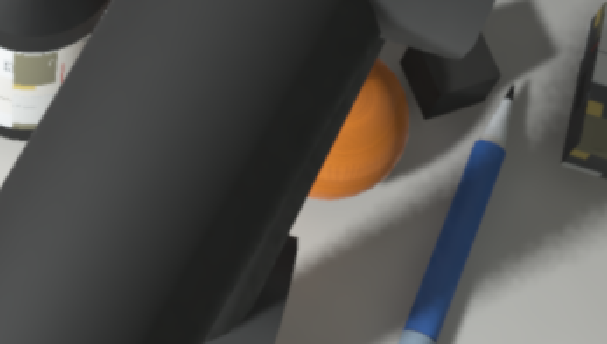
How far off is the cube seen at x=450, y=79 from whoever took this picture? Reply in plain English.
Around 0.758m.

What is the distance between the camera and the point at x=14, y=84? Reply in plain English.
Maybe 0.689m.

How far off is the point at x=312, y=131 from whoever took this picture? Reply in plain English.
It's 0.277m away.

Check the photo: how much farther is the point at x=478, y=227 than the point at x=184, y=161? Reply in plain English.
The gap is 0.494m.

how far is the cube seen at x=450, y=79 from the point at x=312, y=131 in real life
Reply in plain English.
Roughly 0.486m.

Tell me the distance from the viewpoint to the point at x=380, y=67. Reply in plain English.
The point at x=380, y=67 sits about 0.727m away.

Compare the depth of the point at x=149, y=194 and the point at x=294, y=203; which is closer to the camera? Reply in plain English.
The point at x=149, y=194 sits closer.

